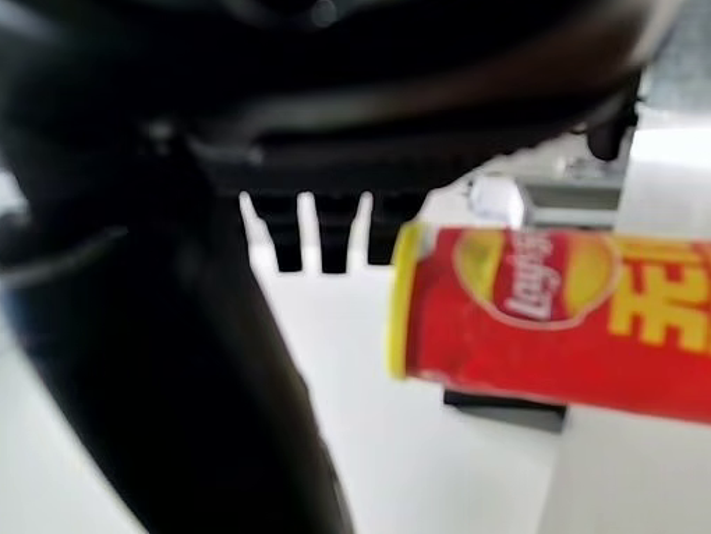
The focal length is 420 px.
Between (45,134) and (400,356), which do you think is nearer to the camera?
(45,134)

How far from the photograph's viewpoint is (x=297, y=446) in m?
0.068

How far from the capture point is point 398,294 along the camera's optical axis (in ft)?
0.503

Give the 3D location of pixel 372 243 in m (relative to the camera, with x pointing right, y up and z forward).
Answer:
(0.006, 0.009, 0.168)

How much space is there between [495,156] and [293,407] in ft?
0.165

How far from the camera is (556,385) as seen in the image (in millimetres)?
146

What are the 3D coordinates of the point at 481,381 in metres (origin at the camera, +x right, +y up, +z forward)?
(0.044, -0.040, 0.150)

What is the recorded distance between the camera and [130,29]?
0.041 metres

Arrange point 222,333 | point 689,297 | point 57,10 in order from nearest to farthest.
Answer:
point 57,10 < point 222,333 < point 689,297

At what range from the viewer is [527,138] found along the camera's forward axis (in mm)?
58

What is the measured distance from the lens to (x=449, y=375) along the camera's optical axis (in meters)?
0.151

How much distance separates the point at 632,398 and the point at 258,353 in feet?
0.442

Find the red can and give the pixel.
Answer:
[607,325]

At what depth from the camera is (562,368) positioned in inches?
5.63

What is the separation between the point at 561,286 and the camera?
0.145m

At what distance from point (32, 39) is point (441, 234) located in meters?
0.139

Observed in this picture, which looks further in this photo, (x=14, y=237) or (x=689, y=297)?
(x=689, y=297)

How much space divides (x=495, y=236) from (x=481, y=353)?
0.148 ft
